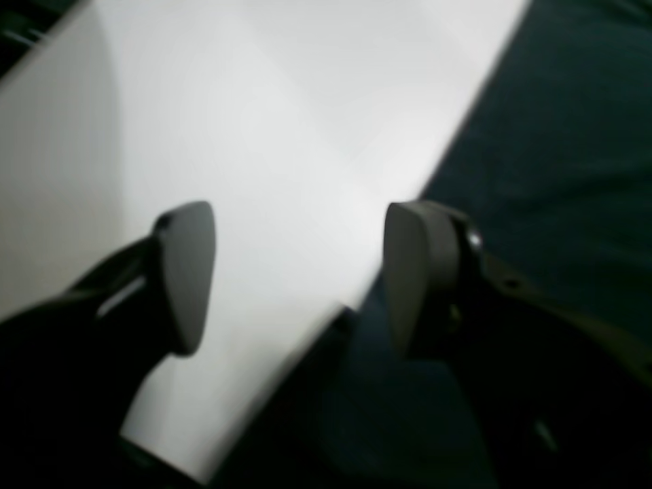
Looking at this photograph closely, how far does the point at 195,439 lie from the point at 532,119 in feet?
0.798

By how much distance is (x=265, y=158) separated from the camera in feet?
0.658

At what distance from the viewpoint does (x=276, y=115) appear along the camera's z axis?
211 mm

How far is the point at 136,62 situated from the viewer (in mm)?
220

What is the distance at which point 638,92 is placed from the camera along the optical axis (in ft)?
0.768

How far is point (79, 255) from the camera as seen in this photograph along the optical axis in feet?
0.575

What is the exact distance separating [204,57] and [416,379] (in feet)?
0.712

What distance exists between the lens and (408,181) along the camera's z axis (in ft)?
0.660

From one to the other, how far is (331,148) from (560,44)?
16.7cm

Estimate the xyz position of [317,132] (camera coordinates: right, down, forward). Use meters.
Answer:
(-0.005, -0.063, 0.208)

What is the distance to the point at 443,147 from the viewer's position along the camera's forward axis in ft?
0.689

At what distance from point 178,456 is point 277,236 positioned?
10.6cm

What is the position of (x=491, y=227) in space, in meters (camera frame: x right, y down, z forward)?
(0.085, -0.009, 0.196)

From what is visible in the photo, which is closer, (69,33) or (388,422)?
(388,422)

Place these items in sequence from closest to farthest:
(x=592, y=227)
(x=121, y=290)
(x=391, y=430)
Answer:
(x=121, y=290) → (x=391, y=430) → (x=592, y=227)

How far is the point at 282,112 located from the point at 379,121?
0.056 metres

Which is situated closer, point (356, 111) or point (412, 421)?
point (412, 421)

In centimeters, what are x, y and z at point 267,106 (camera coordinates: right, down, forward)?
(-3.4, -8.0, 21.3)

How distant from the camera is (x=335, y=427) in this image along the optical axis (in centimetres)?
15.7

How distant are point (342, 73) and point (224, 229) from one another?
120 millimetres

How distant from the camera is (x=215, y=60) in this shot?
0.224 m

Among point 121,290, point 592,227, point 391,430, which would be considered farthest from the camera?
point 592,227

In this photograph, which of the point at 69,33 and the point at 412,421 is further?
the point at 69,33
